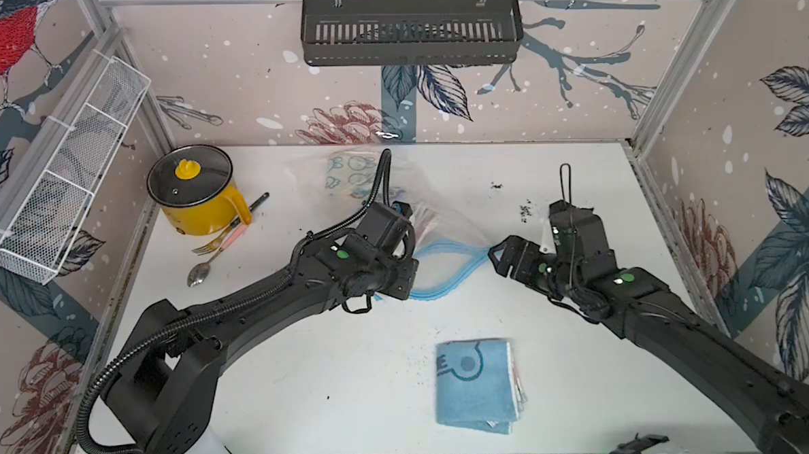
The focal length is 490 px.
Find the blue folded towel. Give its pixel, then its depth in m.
(480, 386), 0.841 m
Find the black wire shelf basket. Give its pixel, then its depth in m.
(341, 28), 0.956 m
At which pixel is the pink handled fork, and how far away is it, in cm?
(204, 262), 101.3 cm
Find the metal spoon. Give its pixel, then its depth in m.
(199, 273), 1.009 m
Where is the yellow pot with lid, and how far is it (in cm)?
(196, 191), 98.3 cm
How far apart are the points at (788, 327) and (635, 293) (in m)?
0.437
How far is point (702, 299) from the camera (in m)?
1.015
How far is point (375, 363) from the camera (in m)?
0.884
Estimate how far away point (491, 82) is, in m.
1.149
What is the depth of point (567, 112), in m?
1.208
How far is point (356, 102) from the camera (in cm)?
118.6
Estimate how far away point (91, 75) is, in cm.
87.7
